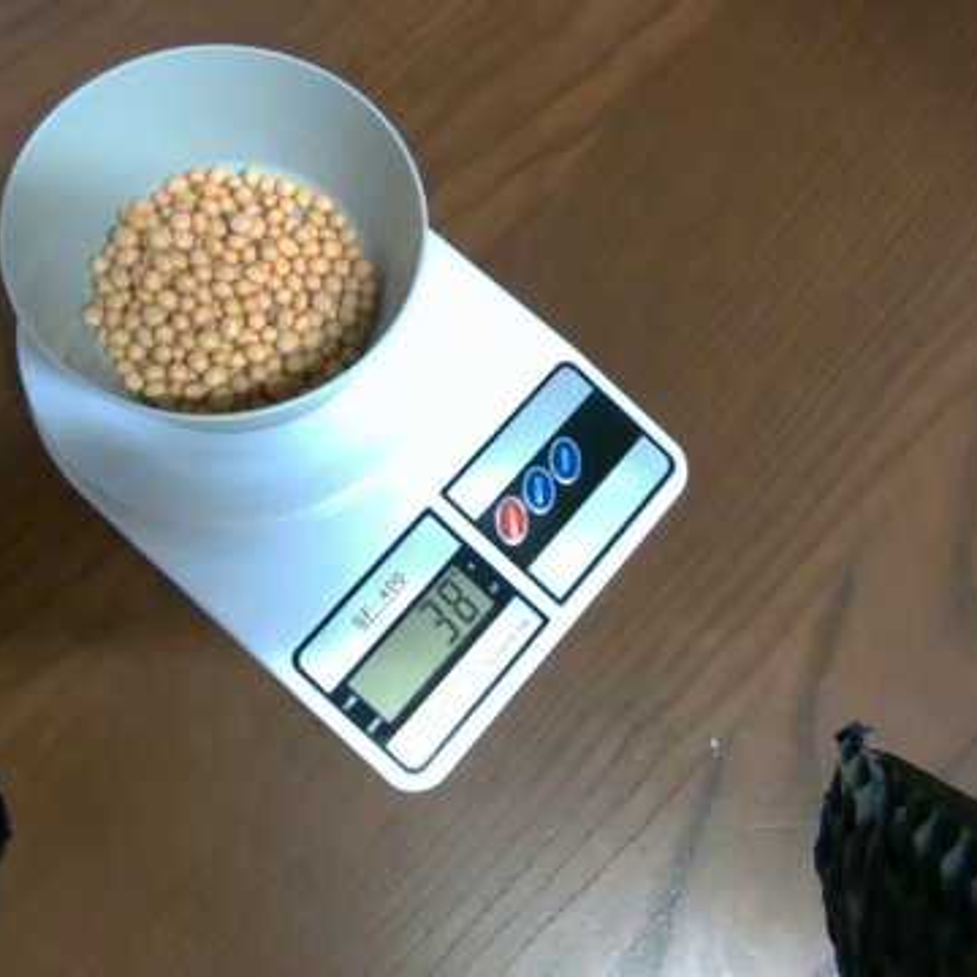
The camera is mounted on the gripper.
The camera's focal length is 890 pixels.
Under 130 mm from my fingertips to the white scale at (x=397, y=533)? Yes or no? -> No.
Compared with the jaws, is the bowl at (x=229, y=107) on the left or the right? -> Left.
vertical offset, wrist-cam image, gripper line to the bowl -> 58 mm up.
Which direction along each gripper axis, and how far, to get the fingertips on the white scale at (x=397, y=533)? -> 5 mm left, 69 mm down, 184 mm forward.
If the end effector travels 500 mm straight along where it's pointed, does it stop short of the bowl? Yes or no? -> No.
